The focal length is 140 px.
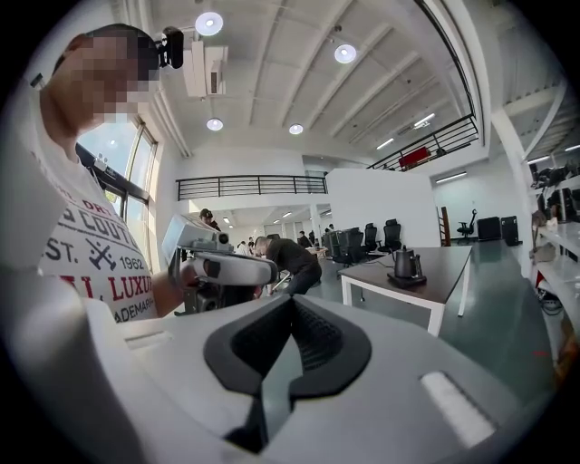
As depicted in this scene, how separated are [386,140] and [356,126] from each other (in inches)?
91.90

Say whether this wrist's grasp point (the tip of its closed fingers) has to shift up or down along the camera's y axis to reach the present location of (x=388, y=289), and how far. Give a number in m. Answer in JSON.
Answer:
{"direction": "down", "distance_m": 0.255}

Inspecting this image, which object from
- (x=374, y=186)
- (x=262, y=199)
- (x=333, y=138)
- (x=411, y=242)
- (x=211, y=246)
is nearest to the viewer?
(x=211, y=246)

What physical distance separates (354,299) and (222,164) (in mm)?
5252

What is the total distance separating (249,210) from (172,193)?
2586mm

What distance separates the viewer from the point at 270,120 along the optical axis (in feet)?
14.91

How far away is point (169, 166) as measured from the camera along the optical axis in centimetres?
308.1

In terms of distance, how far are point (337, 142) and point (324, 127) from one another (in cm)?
108.2

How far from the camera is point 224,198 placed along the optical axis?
13.172ft

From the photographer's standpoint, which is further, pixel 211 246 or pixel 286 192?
pixel 286 192

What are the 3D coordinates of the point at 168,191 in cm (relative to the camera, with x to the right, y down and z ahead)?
(-355.2, -105.6, 305.5)

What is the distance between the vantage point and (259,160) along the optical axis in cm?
471.3

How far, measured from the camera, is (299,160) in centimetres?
530.2

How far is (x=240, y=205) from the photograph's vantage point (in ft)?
13.74

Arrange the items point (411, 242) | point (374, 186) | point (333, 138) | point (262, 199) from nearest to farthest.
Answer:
point (411, 242) < point (374, 186) < point (262, 199) < point (333, 138)

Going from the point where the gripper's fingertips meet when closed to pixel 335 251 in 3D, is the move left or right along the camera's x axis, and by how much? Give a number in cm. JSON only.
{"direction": "right", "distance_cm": 114.9}

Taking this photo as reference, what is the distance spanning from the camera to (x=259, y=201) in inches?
174.20

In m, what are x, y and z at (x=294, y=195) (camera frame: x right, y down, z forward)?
(0.066, -1.216, 4.913)

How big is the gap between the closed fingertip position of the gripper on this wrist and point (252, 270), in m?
0.06

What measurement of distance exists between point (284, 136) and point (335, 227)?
4.32 metres

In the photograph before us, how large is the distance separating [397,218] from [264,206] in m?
3.91

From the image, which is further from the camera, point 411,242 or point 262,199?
point 262,199

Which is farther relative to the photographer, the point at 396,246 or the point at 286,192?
the point at 286,192

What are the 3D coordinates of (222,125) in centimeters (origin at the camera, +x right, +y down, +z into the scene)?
(-202.7, -299.7, 317.0)

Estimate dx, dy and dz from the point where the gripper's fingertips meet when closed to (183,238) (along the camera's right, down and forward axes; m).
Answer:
(-0.138, -0.039, 0.048)

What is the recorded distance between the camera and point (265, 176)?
465.5cm

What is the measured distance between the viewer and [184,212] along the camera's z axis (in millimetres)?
3550
